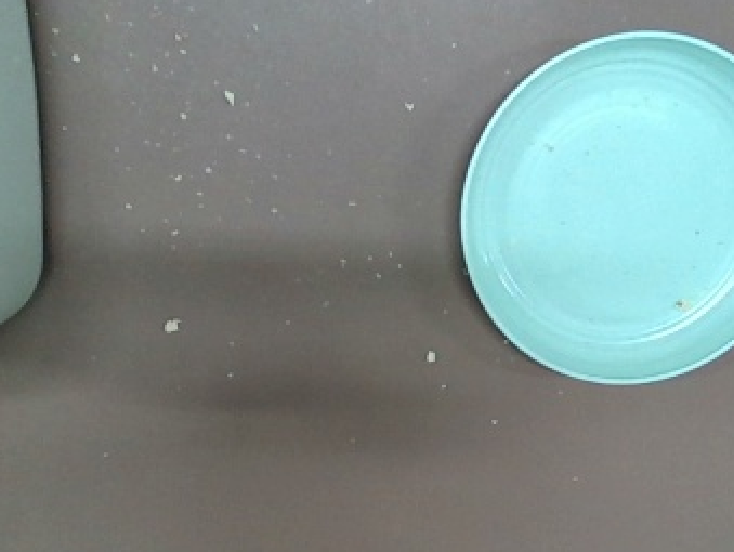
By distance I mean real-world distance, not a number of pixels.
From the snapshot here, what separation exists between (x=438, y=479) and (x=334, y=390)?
0.285 feet

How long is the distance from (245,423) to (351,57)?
22.1 centimetres

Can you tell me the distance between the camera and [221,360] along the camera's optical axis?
1.619 ft

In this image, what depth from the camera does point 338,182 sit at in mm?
472

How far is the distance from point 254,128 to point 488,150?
129 millimetres

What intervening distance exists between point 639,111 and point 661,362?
148 millimetres

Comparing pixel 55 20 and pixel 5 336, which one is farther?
pixel 5 336

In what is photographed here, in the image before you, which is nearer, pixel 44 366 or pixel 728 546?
pixel 44 366

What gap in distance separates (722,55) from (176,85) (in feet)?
0.97

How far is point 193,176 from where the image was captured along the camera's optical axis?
0.47 metres

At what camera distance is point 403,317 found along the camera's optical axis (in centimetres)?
49.2

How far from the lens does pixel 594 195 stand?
47.6 centimetres

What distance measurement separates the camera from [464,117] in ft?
1.53

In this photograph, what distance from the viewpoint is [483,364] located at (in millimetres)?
501

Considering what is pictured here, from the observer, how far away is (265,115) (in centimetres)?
46.3

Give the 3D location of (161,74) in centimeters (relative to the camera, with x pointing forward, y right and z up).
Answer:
(45.5, -11.0, 10.8)

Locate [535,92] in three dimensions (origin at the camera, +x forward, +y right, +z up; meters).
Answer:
(0.453, 0.092, 0.100)

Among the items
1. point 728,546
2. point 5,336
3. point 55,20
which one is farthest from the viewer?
point 728,546

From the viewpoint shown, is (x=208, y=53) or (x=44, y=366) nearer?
(x=208, y=53)

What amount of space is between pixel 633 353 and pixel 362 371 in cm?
16.1

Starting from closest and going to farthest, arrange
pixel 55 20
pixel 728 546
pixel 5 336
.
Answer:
pixel 55 20
pixel 5 336
pixel 728 546

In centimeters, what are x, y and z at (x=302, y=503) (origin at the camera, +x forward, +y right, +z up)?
(51.7, -3.9, -13.9)

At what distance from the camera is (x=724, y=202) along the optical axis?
1.575ft
